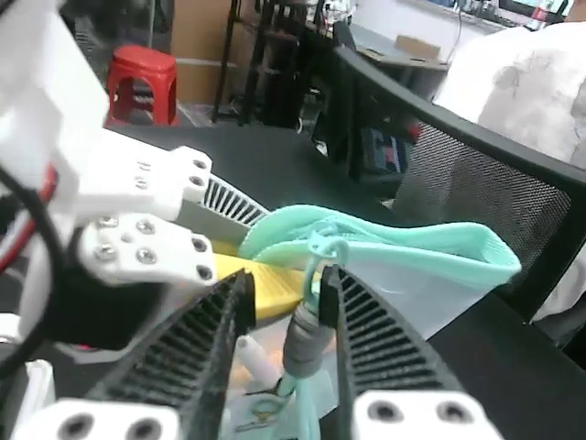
By my estimate, the spot at pixel <169, 246> is 12.9 cm from the camera.
The spot at pixel <190, 22> is at a depth of 147.9 cm.
The spot at pixel <171, 237> sits 13.2 cm from the camera.
In this image, the depth of the spot at pixel <366, 397> is roughly 7.7 cm.
Of the spot at pixel <320, 216> and the spot at pixel <274, 148>, the one nearer the lens is the spot at pixel <320, 216>.
Relative to the camera, the spot at pixel <360, 206> sits at a depth of 61.9 cm.
